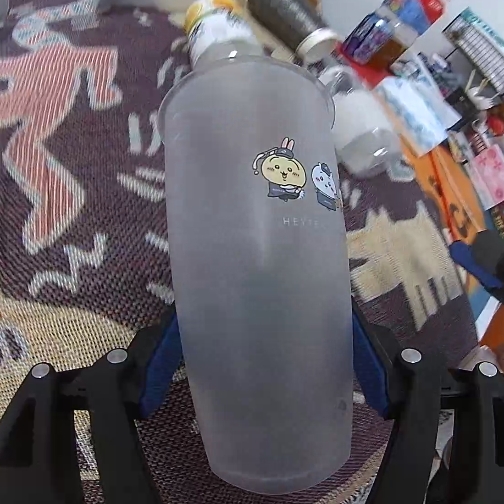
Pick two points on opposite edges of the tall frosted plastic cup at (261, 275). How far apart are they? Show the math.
Actual span ~ 6.3 cm
Edges: (173, 284), (347, 267)
Span in the image = sqrt((347 - 173)**2 + (284 - 267)**2) = 175 px
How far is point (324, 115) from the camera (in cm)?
11.0
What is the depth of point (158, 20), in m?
0.254
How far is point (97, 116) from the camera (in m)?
0.172
